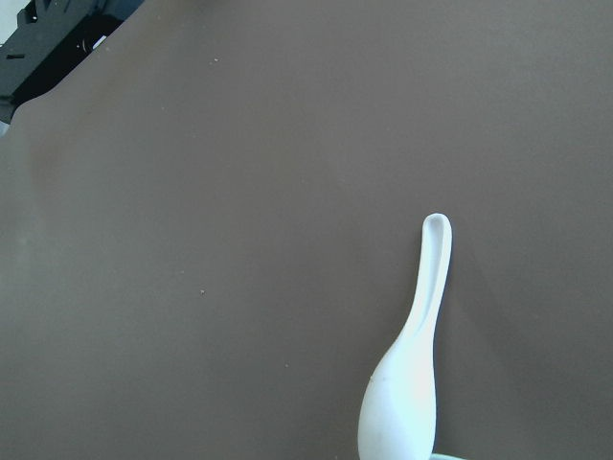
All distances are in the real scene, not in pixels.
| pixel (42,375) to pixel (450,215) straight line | 40.0 cm |
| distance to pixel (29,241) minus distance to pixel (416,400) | 29.9 cm |
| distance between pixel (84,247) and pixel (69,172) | 10.3 cm |
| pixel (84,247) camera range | 43.9 cm |
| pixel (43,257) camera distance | 47.1 cm |
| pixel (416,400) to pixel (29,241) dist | 47.0 cm |
